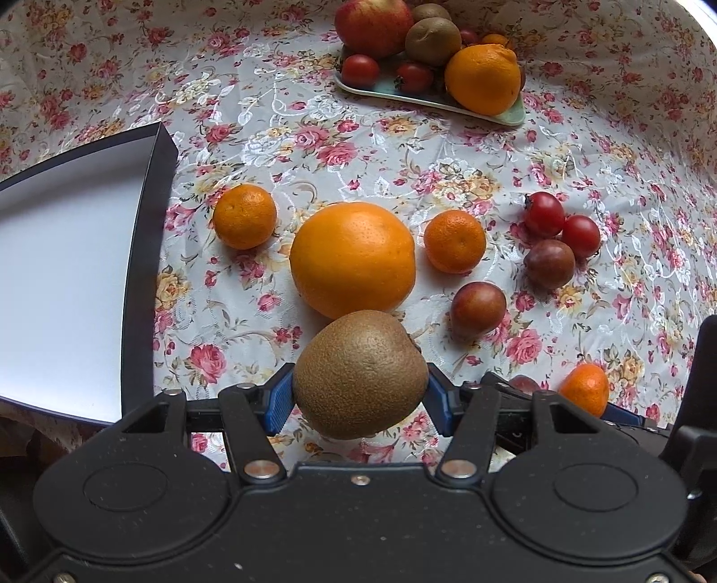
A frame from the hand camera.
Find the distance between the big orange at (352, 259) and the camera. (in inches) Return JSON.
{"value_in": 6.2}

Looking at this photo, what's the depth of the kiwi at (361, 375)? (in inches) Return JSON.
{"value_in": 4.3}

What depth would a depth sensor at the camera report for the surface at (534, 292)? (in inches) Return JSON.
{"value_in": 8.8}

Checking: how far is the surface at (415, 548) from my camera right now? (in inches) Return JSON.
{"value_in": 1.6}

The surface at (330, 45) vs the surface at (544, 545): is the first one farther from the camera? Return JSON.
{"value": true}

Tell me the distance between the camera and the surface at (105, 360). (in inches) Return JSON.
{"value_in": 7.3}

